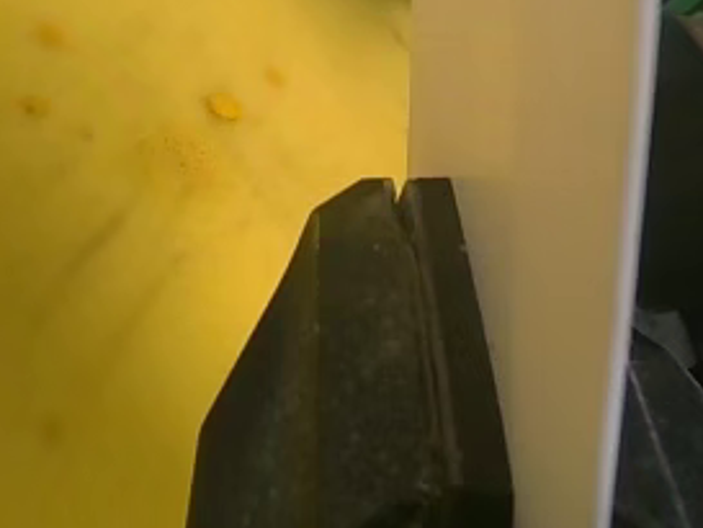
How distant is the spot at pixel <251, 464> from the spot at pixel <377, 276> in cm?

1.7 cm.

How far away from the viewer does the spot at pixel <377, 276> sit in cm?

7.3 cm.

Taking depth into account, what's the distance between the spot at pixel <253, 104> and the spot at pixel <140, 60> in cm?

2.5 cm.

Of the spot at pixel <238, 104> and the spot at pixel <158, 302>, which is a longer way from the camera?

The spot at pixel <238, 104>.

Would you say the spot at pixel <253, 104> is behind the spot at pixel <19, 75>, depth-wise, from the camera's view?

Yes.

